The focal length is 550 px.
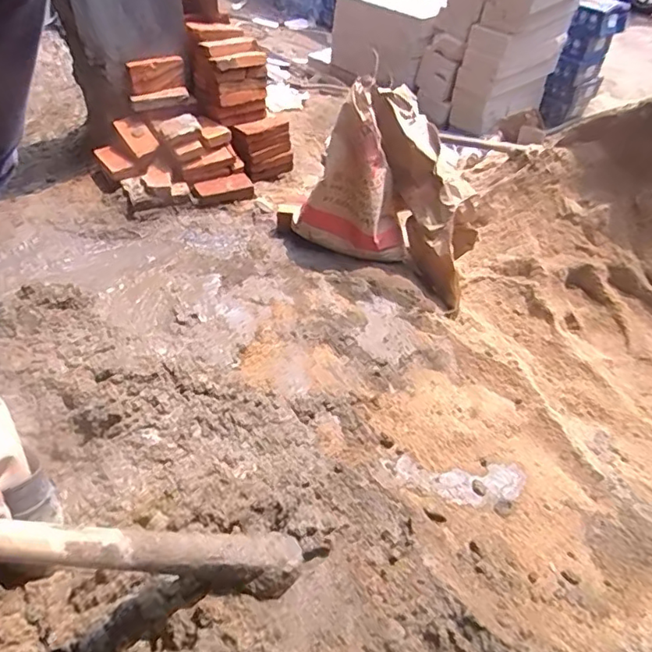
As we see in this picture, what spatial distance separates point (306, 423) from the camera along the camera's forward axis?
3.863 ft

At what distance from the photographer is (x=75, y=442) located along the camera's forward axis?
39.59 inches

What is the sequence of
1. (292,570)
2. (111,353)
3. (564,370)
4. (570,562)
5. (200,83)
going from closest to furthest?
1. (292,570)
2. (570,562)
3. (111,353)
4. (564,370)
5. (200,83)

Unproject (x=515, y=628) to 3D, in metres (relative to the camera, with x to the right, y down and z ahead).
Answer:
(0.292, 0.467, 0.904)

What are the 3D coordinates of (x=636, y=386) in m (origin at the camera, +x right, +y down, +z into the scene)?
(0.842, 0.159, 1.541)

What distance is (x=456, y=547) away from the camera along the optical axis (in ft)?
3.325

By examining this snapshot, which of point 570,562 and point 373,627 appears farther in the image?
point 570,562

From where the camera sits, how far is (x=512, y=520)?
109.9 cm

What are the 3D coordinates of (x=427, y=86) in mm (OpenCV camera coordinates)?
(504, -1196, 2658)

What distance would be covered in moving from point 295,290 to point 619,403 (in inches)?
34.99

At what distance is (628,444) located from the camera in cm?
137.6

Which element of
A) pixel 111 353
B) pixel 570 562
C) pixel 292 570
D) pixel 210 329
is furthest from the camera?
pixel 210 329

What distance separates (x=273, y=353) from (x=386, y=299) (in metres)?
0.401

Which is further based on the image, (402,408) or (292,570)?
(402,408)

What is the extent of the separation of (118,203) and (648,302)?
5.493ft

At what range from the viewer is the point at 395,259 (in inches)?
68.06

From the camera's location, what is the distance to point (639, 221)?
178.0 centimetres

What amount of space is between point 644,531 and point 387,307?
76.1 centimetres

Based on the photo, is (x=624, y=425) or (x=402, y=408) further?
(x=624, y=425)

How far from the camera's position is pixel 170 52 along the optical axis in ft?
5.578

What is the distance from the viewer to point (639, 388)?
1539 mm

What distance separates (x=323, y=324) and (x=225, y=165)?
2.379 ft

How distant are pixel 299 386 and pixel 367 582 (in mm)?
465
